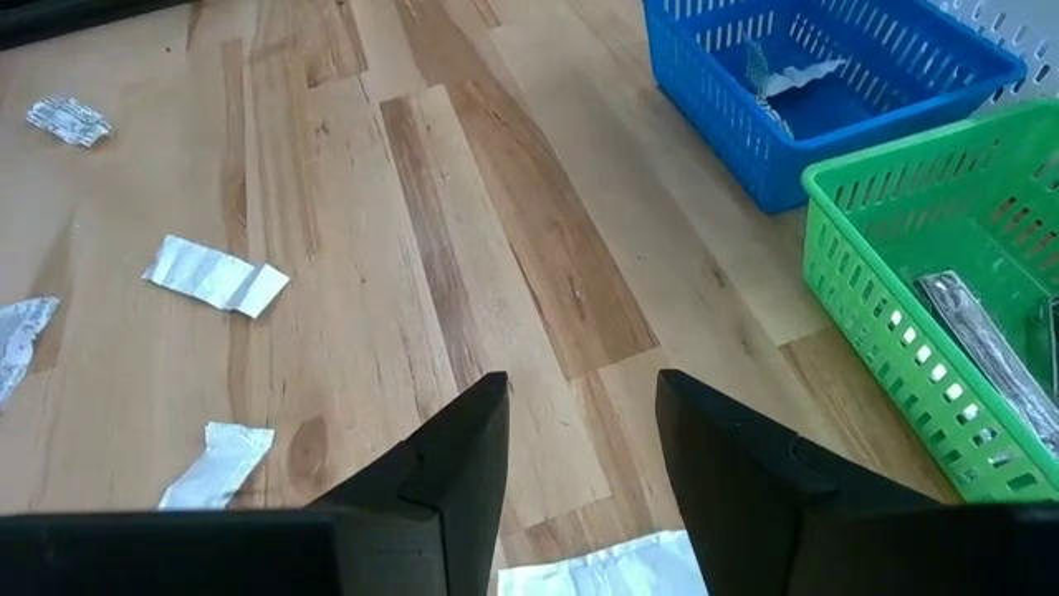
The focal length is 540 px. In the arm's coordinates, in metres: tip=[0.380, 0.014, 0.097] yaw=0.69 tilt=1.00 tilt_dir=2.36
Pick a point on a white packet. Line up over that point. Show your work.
White packet: pixel (606, 568)
Going straight down, the gripper lands at: (614, 522)
Error right in the picture ≈ -0.004 m
Error up in the picture ≈ -0.015 m
Picture right, in the arm's axes = (cos(yaw), sin(yaw)) = (cos(0.69), sin(0.69)) = (0.771, 0.637)
Picture up, in the arm's axes = (-sin(yaw), cos(yaw)) = (-0.637, 0.771)
Move = error right * picture right + error up * picture up = -0.004 * (0.771, 0.637) + (-0.015) * (-0.637, 0.771) = (0.006, -0.014) m
Target = tip + move = (0.380, 0.014) + (0.006, -0.014) = (0.386, 0.000) m
Distance to move = sqrt(0.006^2 + (-0.014)^2) = 0.015 m
Lined up before the move (within 0.02 m)? 0.015 < 0.02, so yes
